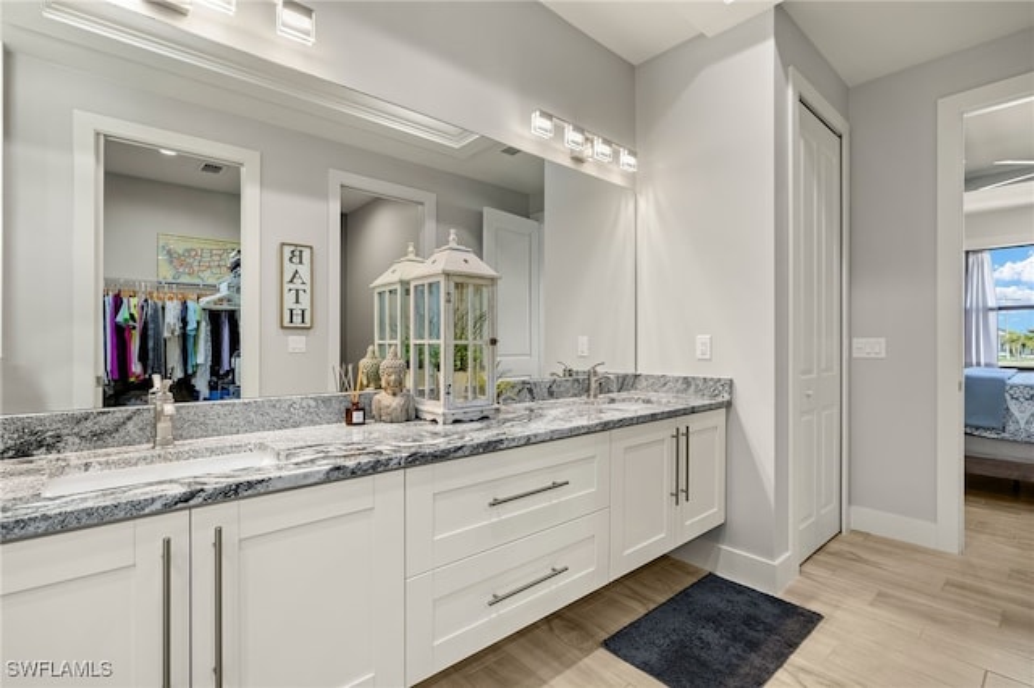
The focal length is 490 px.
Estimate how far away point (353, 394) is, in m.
1.720
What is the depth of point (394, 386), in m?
1.732
